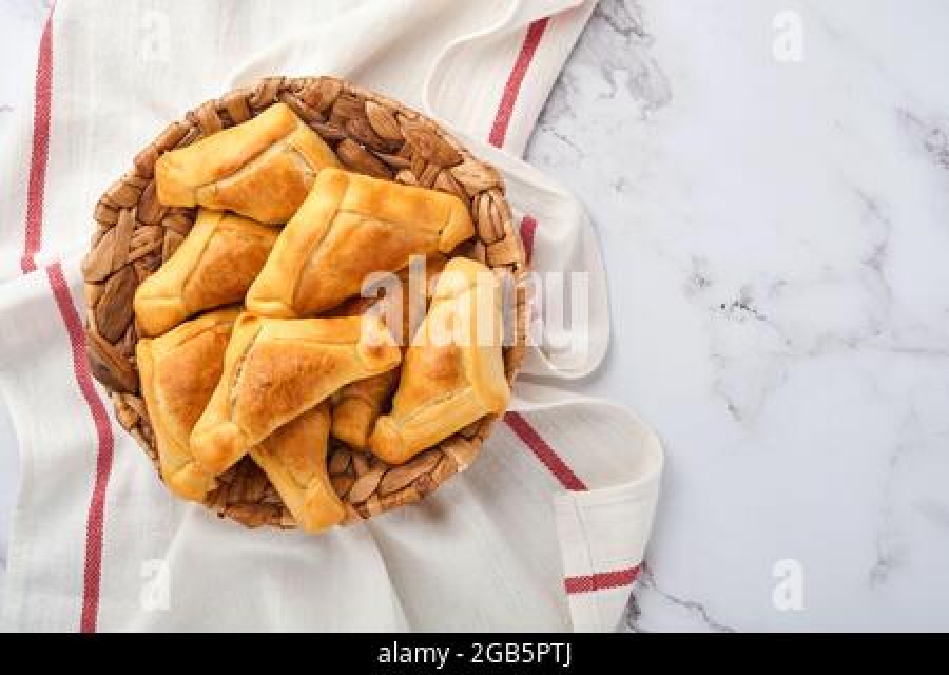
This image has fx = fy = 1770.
Question: Grasp planning: width of the baked pastry at column 353, row 241 in inches? Roughly is fine. Answer in JSON.
Answer: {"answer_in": 3}

Question: Tell me how long the baked pastry at column 353, row 241 is, end to end. Give it in inches. Roughly is fine. Answer in JSON.
Answer: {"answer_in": 6}

Question: Do you know how wide the wicker basket is in inches? Roughly is fine. Answer in JSON.
Answer: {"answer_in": 12}

Question: I'm wondering how far the baked pastry at column 353, row 241 is from the wicker basket at column 357, row 150. Give it in inches. Roughly is fine. Answer in JSON.
Answer: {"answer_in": 3}

